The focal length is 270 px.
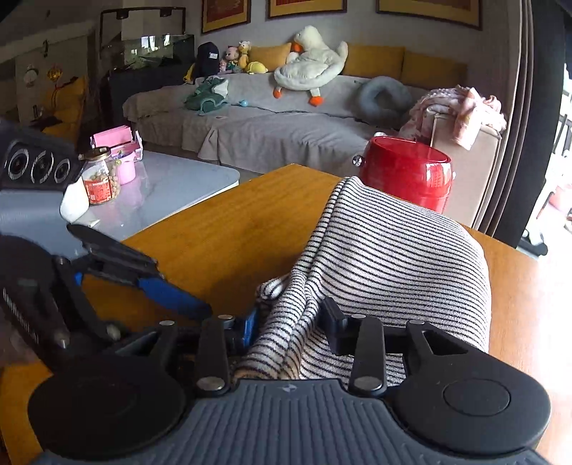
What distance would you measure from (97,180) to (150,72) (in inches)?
84.80

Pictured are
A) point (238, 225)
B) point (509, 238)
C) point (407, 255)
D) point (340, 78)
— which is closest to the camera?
point (407, 255)

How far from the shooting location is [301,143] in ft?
3.424

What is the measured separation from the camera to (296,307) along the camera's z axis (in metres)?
0.119

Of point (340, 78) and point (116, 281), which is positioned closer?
point (116, 281)

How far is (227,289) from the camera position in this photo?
0.238 meters

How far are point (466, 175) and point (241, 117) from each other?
47.42 inches

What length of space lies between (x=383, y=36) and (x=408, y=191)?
54.66 inches

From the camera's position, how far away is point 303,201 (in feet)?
1.254

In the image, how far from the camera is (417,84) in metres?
1.224

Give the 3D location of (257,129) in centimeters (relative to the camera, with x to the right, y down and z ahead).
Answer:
(-15.2, -54.1, 119.1)

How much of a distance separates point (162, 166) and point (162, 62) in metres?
2.279

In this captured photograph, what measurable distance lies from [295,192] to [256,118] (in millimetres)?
1132

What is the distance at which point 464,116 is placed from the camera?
1.997ft

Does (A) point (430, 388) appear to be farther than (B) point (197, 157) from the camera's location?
No

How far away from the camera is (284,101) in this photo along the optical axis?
1633mm

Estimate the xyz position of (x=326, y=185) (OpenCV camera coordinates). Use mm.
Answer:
(62, -94, 432)

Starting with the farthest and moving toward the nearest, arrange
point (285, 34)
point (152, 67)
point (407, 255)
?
1. point (152, 67)
2. point (285, 34)
3. point (407, 255)

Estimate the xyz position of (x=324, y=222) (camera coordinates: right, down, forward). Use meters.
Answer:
(0.022, -0.013, 0.167)

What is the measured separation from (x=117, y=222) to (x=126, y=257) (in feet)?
1.552

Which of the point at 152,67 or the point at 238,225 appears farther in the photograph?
the point at 152,67

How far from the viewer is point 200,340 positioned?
0.077 meters

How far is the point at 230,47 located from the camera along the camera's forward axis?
73.81 inches
